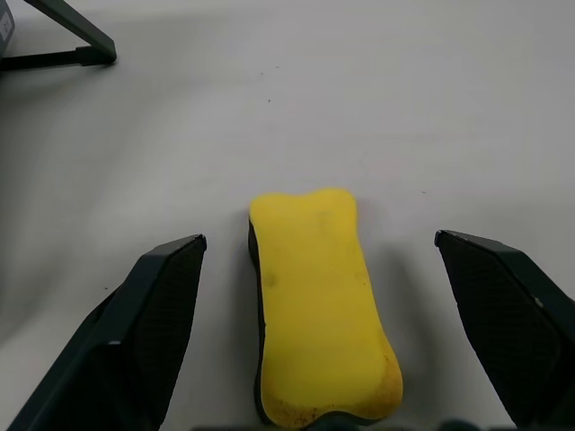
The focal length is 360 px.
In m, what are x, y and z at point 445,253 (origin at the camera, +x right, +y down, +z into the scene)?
(0.044, 0.010, 0.096)

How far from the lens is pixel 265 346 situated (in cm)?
8.6

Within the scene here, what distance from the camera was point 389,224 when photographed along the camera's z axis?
0.124m

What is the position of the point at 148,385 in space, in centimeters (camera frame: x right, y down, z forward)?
(-2.5, 3.1, 6.5)

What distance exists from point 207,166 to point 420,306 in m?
0.092

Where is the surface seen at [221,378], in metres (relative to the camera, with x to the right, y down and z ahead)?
(-0.017, 0.044, 0.096)

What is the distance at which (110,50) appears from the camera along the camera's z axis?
17.9 centimetres

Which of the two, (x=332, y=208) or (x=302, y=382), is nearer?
(x=302, y=382)

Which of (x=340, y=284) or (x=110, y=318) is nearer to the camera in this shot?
(x=110, y=318)

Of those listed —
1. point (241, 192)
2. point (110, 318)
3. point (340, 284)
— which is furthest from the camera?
point (241, 192)

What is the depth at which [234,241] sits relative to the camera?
121mm

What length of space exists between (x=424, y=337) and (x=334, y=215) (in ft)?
0.143

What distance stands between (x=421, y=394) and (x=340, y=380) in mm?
29

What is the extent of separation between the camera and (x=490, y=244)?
8.3 cm

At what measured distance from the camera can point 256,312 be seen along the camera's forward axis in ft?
0.356

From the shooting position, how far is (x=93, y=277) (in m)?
0.111

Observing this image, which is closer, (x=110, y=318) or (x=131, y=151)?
(x=110, y=318)

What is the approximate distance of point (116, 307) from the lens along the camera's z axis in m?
0.063

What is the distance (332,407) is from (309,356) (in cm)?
1.2

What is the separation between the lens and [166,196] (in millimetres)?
132

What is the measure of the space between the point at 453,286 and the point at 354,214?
0.113ft

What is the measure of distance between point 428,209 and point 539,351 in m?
0.070

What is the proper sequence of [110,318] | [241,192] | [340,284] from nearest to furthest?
1. [110,318]
2. [340,284]
3. [241,192]
